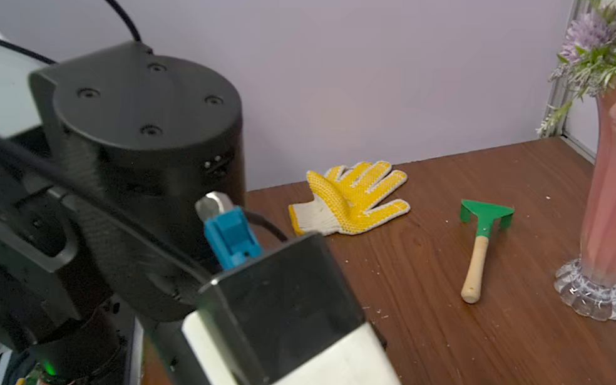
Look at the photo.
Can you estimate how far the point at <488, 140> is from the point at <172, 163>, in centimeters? 73.5 cm.
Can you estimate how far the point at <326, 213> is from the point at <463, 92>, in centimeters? 32.9 cm.
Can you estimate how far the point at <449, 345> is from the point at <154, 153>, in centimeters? 36.6 cm.
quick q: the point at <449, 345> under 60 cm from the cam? Yes.
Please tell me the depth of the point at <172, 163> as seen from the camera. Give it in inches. 6.6 in.
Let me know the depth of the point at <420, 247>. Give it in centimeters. 54.9 cm.
